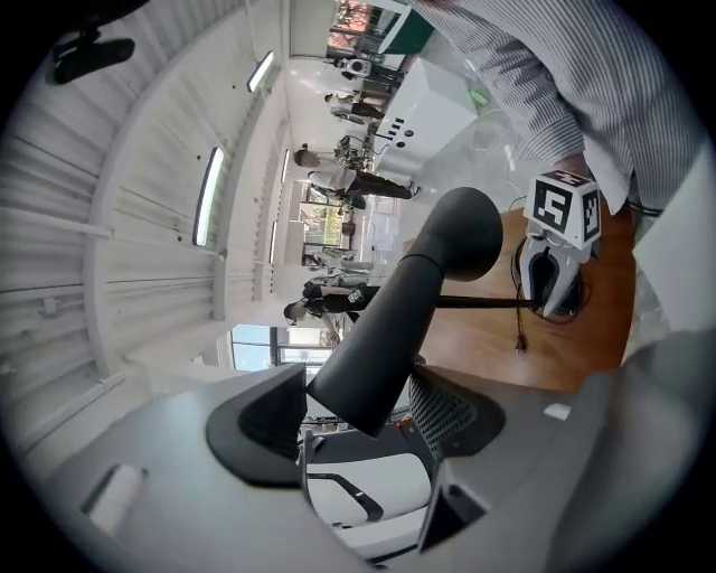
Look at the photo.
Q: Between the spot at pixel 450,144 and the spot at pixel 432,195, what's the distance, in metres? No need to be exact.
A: Estimated: 0.7 m.
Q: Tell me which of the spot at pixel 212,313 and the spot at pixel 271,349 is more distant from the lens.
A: Probably the spot at pixel 271,349.
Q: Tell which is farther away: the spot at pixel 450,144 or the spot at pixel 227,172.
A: I think the spot at pixel 227,172.
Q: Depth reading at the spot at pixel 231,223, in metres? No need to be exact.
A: Around 2.2 m.
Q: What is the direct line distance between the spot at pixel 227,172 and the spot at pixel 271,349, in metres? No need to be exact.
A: About 6.0 m.
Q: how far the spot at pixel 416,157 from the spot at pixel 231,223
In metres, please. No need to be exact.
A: ~3.0 m
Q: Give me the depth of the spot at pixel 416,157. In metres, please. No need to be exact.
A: 2.1 m, roughly.
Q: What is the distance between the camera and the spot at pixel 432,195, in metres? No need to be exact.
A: The spot at pixel 432,195 sits about 2.1 m away.
